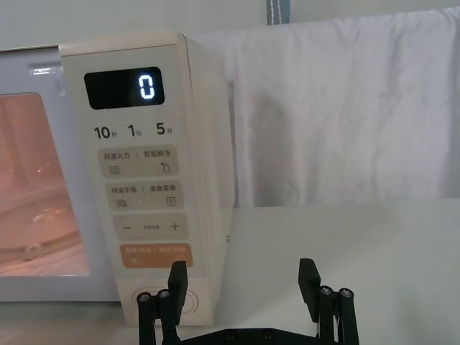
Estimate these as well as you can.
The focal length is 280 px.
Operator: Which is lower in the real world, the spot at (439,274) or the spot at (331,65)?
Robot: spot at (439,274)
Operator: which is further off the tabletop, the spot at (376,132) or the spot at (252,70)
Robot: spot at (252,70)
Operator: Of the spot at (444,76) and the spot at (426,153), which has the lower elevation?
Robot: spot at (426,153)
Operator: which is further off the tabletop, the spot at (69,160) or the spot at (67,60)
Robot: spot at (67,60)
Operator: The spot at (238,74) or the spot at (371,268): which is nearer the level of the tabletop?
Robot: spot at (371,268)
